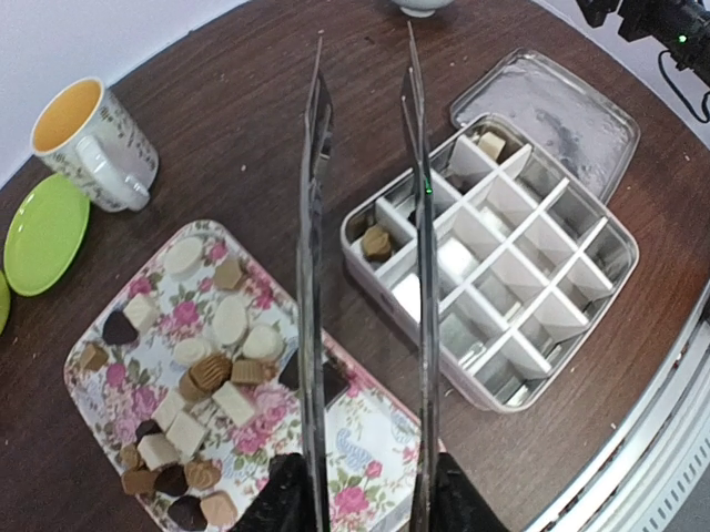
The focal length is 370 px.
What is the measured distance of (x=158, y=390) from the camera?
0.27m

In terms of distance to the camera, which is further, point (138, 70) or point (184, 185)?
point (138, 70)

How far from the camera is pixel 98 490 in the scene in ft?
0.82

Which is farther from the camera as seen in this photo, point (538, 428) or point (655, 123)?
point (655, 123)

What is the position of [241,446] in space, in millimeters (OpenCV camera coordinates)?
(-95, 131, 259)

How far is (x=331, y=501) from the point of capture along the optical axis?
0.25 m

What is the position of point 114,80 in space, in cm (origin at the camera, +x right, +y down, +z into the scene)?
(-36.8, -29.0, 41.4)

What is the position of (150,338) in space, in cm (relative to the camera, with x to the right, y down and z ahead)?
(-18.7, 5.4, 28.8)

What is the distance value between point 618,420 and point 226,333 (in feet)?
1.12

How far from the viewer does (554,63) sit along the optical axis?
37.2cm

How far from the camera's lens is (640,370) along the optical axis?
273mm

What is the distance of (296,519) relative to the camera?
0.228 ft

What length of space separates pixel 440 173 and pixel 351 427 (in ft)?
0.74

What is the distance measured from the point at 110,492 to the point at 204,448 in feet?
0.41

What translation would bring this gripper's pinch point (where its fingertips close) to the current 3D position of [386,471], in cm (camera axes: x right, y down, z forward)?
(1.5, 9.2, 16.0)

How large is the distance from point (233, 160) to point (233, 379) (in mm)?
215

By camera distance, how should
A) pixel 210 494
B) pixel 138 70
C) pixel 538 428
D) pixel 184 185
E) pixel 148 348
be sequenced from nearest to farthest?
1. pixel 210 494
2. pixel 538 428
3. pixel 148 348
4. pixel 184 185
5. pixel 138 70

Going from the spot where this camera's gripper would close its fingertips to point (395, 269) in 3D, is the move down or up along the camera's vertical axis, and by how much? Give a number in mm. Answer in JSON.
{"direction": "up", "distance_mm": 58}

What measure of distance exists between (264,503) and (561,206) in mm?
328

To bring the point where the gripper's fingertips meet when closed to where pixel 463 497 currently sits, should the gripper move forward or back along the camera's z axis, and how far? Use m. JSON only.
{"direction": "back", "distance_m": 0.025}

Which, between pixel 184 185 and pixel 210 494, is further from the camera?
pixel 184 185

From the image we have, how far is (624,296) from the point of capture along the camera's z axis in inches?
11.63

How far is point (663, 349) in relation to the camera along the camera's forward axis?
278 millimetres

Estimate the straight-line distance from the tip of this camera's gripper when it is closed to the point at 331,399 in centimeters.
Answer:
17.1

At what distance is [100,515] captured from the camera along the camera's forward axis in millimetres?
241

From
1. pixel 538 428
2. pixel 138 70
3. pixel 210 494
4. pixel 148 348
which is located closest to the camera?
pixel 210 494

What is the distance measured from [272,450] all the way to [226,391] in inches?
2.24
